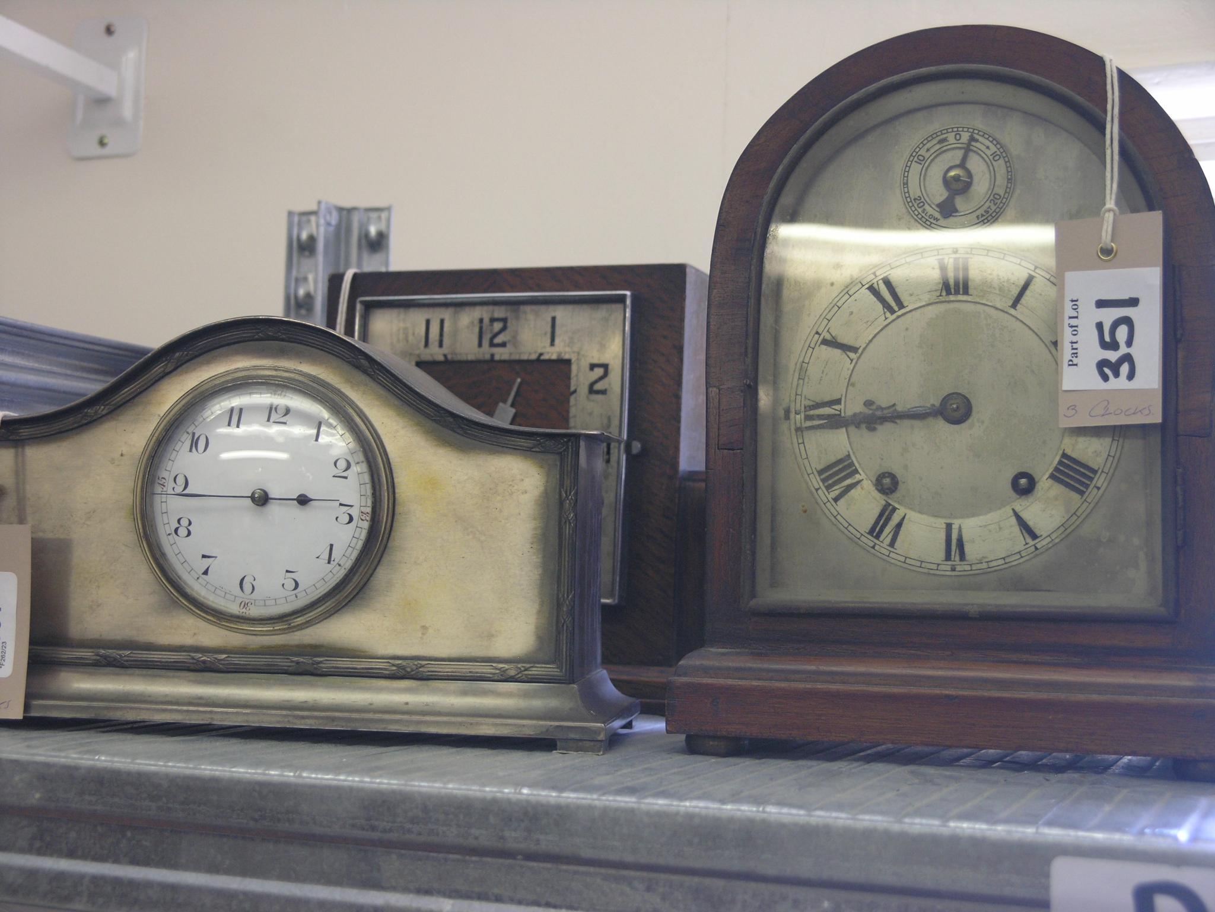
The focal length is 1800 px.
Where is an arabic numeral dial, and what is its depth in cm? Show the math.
Location: (263, 500)
Endpoints: (241, 629), (287, 371)
Size in the image = √((287 - 241)² + (629 - 371)²) = 262 px
Real size ≈ 11.1 cm
Distance from the camera = focal length · real size / size in the image = 1800 · 11.1 / 262 = 76.3 cm
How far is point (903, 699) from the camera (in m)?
0.70
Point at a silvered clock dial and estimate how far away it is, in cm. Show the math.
Location: (941, 370)
Endpoints: (915, 85), (959, 603)
Size in the image = √((959 - 915)² + (603 - 85)²) = 520 px
Real size ≈ 21.6 cm
Distance from the camera = focal length · real size / size in the image = 1800 · 21.6 / 520 = 74.8 cm
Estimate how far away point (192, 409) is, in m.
0.78
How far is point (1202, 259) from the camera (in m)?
0.71
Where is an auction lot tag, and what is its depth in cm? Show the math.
Location: (1110, 321)
Endpoints: (1108, 423), (1118, 217)
Size in the image = √((1118 - 1108)² + (423 - 217)²) = 206 px
Real size ≈ 8.2 cm
Distance from the camera = focal length · real size / size in the image = 1800 · 8.2 / 206 = 71.7 cm
